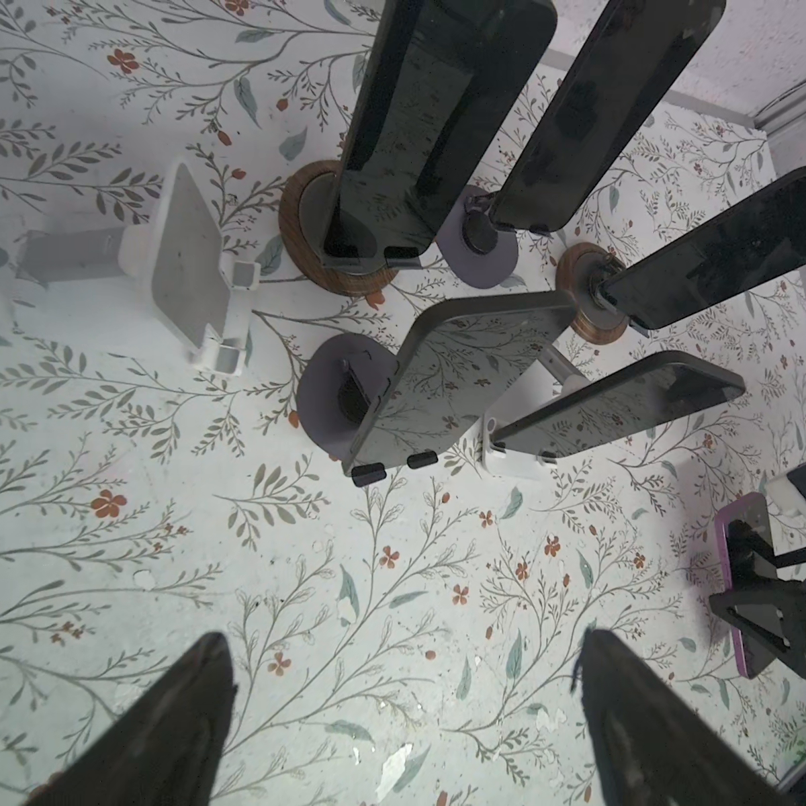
With respect to the glossy black phone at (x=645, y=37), does a rightward slide of the gripper in the camera image move it toward it or away from it?

toward it

Which side of the image, left or right, is farther from the glossy black phone?

left

